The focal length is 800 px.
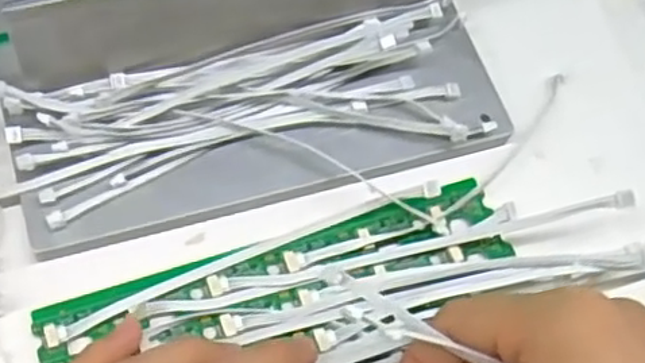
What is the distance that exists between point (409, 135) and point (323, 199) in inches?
1.73

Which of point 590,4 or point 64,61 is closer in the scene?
point 64,61

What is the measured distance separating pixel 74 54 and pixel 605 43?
0.231m

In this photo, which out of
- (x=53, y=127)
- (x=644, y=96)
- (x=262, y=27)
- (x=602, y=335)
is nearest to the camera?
(x=602, y=335)

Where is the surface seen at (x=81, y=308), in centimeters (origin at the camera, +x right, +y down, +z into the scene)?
(-9.0, 4.7, 28.9)

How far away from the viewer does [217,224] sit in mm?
310

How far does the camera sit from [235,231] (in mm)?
309

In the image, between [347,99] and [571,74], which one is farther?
[571,74]

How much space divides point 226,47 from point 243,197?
6.5cm

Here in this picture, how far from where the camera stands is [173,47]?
1.061ft

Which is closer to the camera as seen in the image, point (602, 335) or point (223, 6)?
point (602, 335)

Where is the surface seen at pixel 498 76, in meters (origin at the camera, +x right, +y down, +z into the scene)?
(0.074, -0.045, 0.352)

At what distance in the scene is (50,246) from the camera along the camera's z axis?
289 millimetres

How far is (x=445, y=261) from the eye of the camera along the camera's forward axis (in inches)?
12.38

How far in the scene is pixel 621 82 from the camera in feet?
1.192

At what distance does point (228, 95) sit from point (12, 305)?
0.117 meters

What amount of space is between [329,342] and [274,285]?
3.0 cm

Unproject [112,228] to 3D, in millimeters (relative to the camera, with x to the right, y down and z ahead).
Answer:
(-80, 18, 296)

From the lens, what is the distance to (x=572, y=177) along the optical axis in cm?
34.3

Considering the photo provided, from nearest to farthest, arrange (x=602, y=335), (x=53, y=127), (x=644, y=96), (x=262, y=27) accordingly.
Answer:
(x=602, y=335) < (x=53, y=127) < (x=262, y=27) < (x=644, y=96)

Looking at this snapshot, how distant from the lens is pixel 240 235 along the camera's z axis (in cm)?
30.9

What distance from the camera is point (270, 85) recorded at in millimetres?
323

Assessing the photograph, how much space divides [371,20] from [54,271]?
0.165 m
